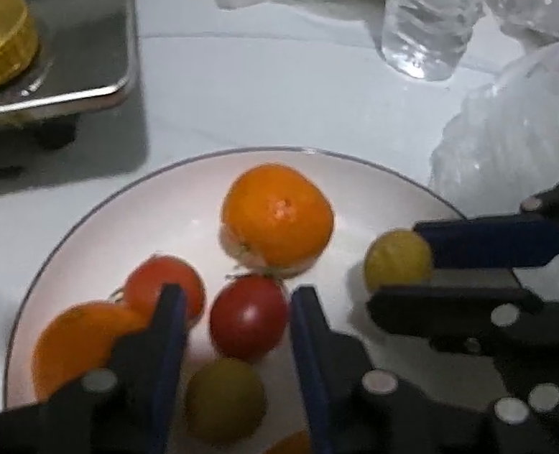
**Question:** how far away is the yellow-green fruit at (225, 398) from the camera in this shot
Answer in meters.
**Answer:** The yellow-green fruit at (225, 398) sits about 0.117 meters away.

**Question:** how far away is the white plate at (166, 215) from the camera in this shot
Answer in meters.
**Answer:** The white plate at (166, 215) sits about 0.166 meters away.

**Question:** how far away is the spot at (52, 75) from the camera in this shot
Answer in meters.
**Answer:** The spot at (52, 75) sits about 0.147 meters away.

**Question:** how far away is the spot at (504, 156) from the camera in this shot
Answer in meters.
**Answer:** The spot at (504, 156) sits about 0.227 meters away.

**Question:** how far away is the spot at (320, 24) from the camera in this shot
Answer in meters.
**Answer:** The spot at (320, 24) sits about 0.324 meters away.

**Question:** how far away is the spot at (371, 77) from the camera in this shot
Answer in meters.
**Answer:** The spot at (371, 77) sits about 0.282 meters away.

